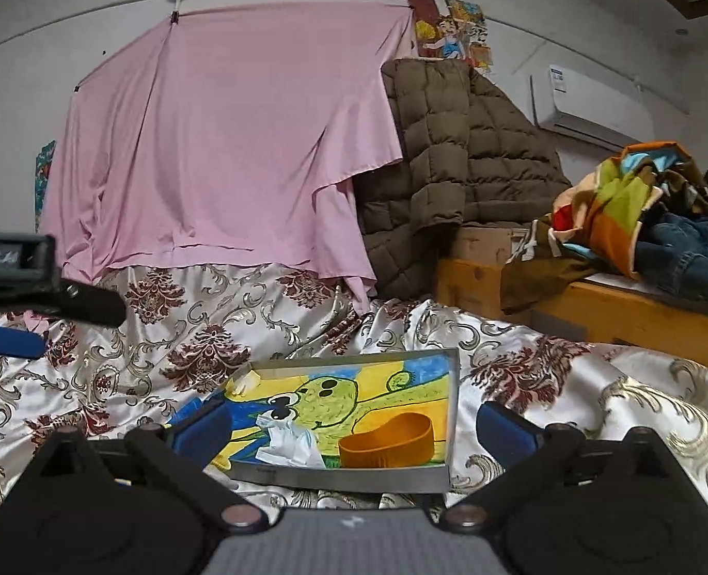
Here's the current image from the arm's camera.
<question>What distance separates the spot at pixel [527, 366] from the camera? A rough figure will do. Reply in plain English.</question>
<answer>The z-distance from the camera to the spot at pixel [527, 366] is 41 cm.</answer>
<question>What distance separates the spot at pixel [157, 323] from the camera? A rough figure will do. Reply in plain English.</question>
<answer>The z-distance from the camera to the spot at pixel [157, 323] is 73 cm.</answer>
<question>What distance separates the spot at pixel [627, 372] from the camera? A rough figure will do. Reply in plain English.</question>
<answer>The z-distance from the camera to the spot at pixel [627, 372] is 32 cm.</answer>
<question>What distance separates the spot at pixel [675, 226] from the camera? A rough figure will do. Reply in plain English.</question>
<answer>The z-distance from the camera to the spot at pixel [675, 226] is 39 cm.</answer>
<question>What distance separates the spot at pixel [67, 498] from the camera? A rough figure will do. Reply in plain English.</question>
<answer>The z-distance from the camera to the spot at pixel [67, 498] is 4 cm.</answer>
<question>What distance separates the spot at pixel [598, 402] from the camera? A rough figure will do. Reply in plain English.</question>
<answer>The z-distance from the camera to the spot at pixel [598, 402] is 25 cm.</answer>
